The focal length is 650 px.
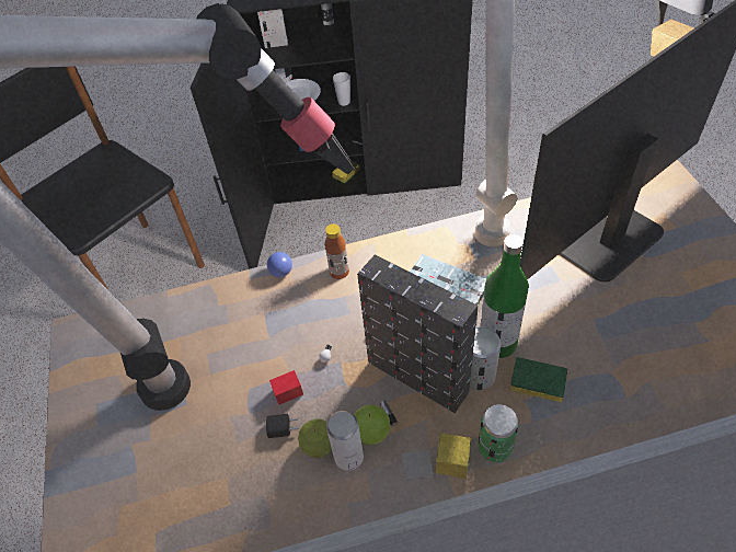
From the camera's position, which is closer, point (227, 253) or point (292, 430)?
point (292, 430)

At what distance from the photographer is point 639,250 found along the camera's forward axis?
1.428 meters

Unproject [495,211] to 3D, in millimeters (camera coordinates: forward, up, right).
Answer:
(1379, 135, 267)

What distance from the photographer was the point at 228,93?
220.0cm

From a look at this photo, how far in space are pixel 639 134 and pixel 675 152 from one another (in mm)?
257

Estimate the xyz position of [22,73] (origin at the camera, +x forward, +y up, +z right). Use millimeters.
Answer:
(2091, 659, -1126)

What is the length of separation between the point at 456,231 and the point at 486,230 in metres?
0.080

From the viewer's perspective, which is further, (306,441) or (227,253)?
(227,253)

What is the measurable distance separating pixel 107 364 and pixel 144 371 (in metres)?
0.225

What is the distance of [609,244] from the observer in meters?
1.428

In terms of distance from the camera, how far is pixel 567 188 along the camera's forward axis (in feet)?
3.830

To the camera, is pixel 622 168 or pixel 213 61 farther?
pixel 622 168

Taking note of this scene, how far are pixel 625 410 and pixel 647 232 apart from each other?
1.466 ft

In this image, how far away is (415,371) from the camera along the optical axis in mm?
1204

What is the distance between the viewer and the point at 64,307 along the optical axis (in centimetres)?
255.6

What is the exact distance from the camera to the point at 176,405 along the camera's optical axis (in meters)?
1.271

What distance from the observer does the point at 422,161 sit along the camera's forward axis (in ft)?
8.883
